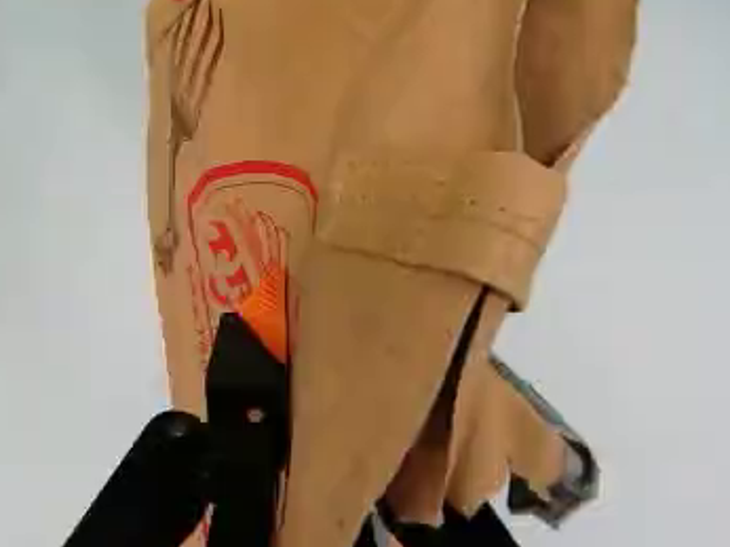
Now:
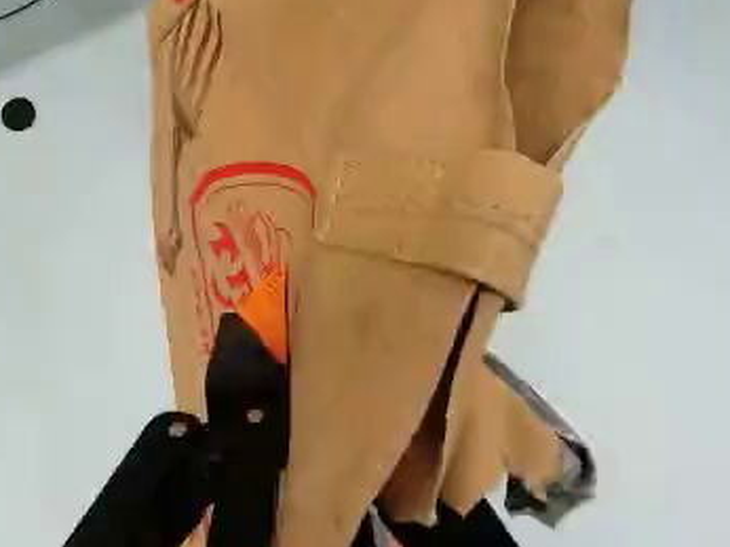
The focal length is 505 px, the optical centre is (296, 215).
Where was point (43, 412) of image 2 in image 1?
[7, 387]
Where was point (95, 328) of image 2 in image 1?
[61, 294]
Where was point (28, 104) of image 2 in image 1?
out of view
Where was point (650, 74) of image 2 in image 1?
[664, 5]
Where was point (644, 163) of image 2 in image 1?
[656, 102]
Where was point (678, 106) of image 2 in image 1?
[693, 39]
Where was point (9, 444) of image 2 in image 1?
out of view
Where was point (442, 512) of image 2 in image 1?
on the gripper
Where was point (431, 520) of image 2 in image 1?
on the gripper
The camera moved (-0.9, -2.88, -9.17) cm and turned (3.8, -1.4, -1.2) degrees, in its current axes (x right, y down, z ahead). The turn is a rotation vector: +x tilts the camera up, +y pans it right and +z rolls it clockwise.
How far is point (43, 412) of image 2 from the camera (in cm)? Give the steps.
In image 1: (7, 387)
Lens distortion: small
Corrected for the turn = (7, 387) rotated by (-3.8, 1.4, 1.2) degrees = (12, 417)
Disparity in x = 12 - 43 = -31 px
Pixels from centre = 12 - 296 = -284 px
Depth = (focal length * move right - pixels from centre * move ahead) / disparity = (505 * (-0.9) - (-284) * (-9.17)) / (-31) = (-454.5 - 2604.28) / (-31) = -3058.78 / (-31) = 98.7 cm
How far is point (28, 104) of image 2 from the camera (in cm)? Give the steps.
In image 1: out of view, so can't triangulate
Depth by eye ~ 108.0 cm
